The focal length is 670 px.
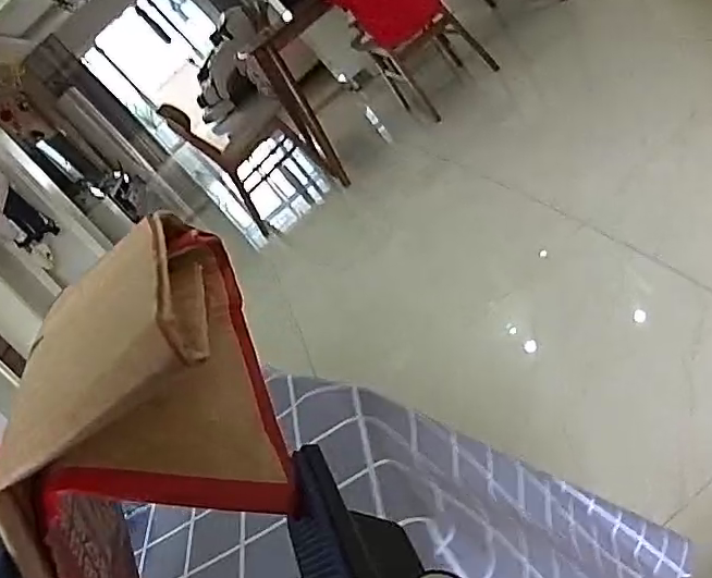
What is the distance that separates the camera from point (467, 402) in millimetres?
1488

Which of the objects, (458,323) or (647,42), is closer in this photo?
(458,323)

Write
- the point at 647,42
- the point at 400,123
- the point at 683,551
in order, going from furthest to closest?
1. the point at 400,123
2. the point at 647,42
3. the point at 683,551

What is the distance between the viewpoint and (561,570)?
0.357 meters

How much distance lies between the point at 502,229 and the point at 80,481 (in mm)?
1942

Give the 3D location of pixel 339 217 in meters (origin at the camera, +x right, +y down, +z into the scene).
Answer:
(-0.069, -0.311, 2.930)

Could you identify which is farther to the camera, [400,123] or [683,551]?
[400,123]

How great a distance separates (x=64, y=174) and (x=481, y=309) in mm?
4125

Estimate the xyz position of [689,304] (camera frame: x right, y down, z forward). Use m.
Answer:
(0.684, 0.027, 1.243)

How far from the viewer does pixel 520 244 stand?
183.2 centimetres

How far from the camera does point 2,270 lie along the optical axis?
4214 millimetres

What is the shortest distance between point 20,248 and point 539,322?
408.0 centimetres

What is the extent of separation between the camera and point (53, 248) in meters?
4.564

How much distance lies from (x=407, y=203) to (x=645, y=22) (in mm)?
1208

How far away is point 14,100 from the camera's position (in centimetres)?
471.1

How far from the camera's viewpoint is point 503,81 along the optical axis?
9.357 ft

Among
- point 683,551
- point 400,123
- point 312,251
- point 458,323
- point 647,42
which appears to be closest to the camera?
point 683,551

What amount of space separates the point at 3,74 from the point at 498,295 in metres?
4.669

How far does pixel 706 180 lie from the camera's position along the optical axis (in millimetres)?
1464

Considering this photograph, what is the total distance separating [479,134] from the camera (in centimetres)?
259.0

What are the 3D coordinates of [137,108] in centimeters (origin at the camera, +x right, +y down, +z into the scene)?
(-168.3, -145.5, 502.0)

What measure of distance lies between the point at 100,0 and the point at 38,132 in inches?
47.39
